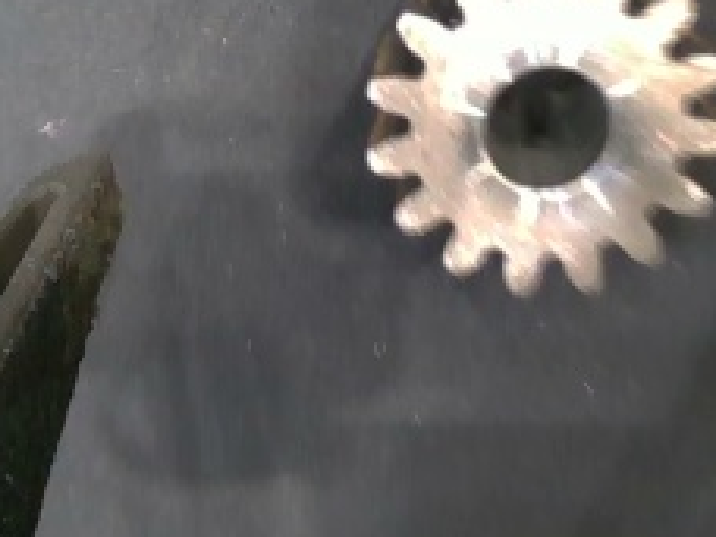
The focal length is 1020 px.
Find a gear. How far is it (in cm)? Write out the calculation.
Pixel: (554, 136)
Opposite edges: (406, 119), (714, 119)
Apparent size = 714 - 406 = 308 px
True size ≈ 4.1 cm
Distance = focal length · true size / apparent size = 1020 · 4.1 / 308 = 13.6 cm
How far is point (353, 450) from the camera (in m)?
0.17
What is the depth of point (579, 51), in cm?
13.2
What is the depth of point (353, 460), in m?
0.17
